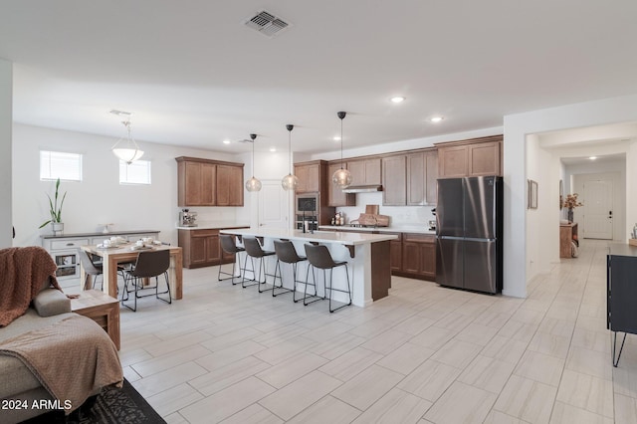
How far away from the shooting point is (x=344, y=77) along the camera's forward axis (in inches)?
132

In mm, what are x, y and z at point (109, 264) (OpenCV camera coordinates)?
(-2669, 669, 4129)

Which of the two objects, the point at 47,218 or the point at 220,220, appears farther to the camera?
the point at 220,220

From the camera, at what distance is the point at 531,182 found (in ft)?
18.4

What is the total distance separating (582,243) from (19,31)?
14348 mm

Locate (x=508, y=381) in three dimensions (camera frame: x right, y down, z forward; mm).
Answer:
(1464, 1310, 2490)

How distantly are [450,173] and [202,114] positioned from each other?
13.5 ft

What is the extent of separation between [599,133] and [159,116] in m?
7.15

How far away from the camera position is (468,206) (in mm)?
5023

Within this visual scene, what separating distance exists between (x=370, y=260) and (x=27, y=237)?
18.6ft

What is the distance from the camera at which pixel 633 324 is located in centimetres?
274

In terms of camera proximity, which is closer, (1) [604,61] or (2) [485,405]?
(2) [485,405]

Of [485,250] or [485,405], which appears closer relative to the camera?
[485,405]

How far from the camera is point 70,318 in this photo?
2.47 metres

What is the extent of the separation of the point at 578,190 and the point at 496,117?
9743 millimetres

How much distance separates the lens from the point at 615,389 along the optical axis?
7.82ft

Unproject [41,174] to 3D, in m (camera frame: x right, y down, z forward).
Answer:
(-4.75, -0.64, 5.53)

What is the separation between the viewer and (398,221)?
687cm

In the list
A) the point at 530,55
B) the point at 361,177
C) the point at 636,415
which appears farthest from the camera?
the point at 361,177

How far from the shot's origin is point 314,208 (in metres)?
7.69

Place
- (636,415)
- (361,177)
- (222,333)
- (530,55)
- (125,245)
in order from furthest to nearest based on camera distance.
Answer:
(361,177), (125,245), (222,333), (530,55), (636,415)

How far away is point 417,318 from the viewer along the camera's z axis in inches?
153

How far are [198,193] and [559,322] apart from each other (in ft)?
22.2
